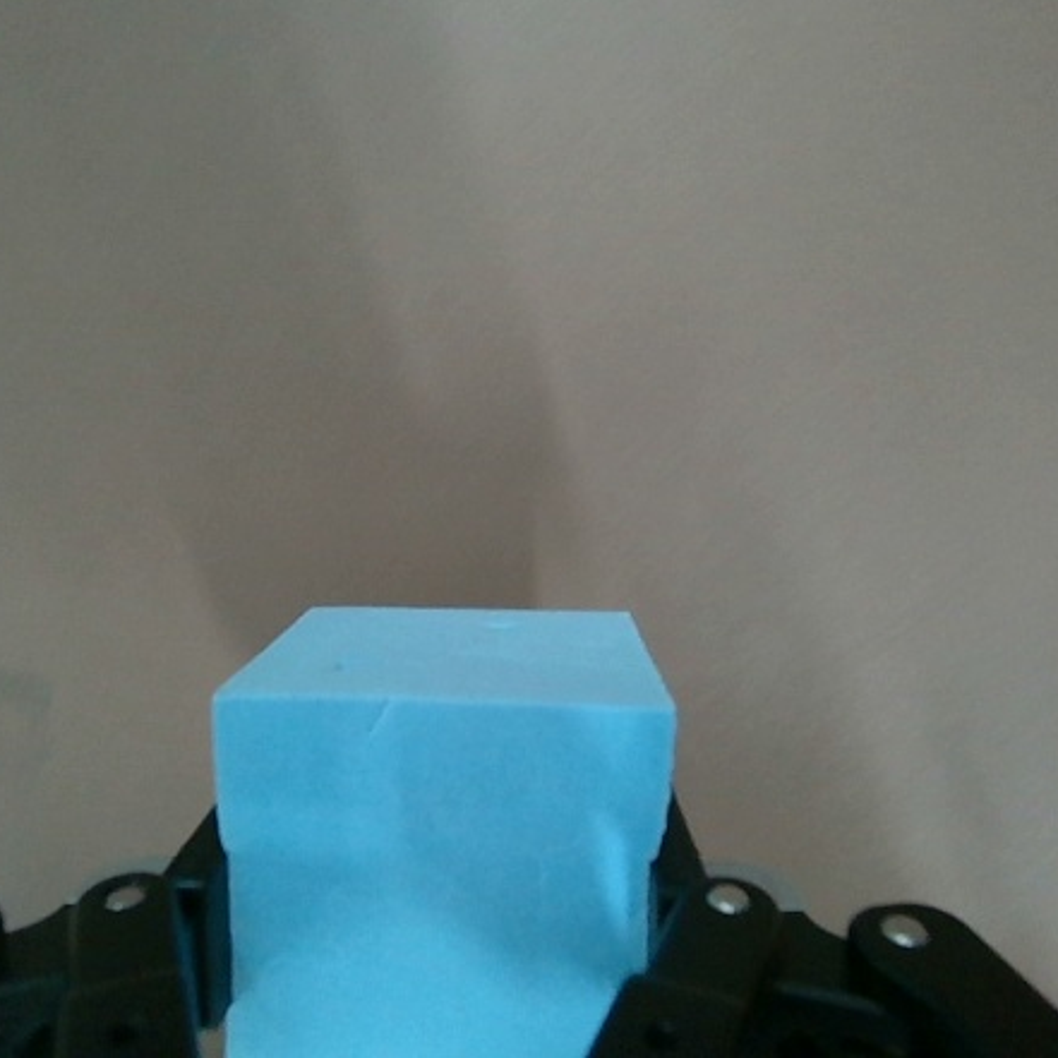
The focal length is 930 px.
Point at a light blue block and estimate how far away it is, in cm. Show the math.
Location: (442, 780)
Edges: (221, 832), (660, 832)
Span in the image = 660 - 221 = 439 px
True span: about 5.7 cm
Distance = focal length * true span / span in the image = 930 * 5.7 / 439 = 12.1 cm
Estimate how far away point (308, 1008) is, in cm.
12.3
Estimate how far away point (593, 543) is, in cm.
22.9
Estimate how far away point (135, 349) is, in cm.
22.5
